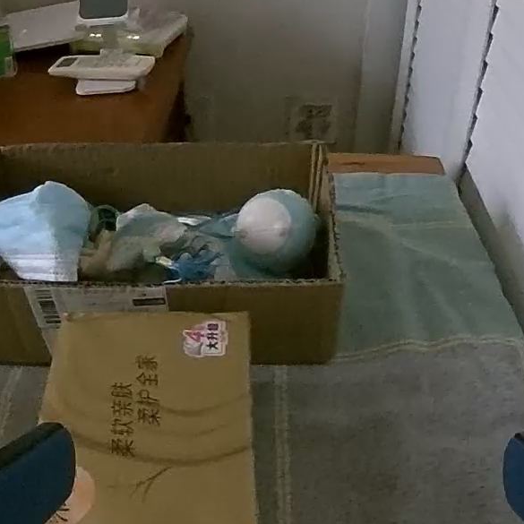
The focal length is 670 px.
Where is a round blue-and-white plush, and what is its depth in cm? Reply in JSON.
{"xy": [275, 230], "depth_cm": 36.7}
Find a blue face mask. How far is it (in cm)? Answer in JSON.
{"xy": [38, 239], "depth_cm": 32.0}
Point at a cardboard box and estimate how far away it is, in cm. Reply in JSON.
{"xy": [145, 296], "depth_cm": 33.2}
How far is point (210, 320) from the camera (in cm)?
31.8
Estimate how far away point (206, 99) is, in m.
1.06
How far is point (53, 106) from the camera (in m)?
0.73
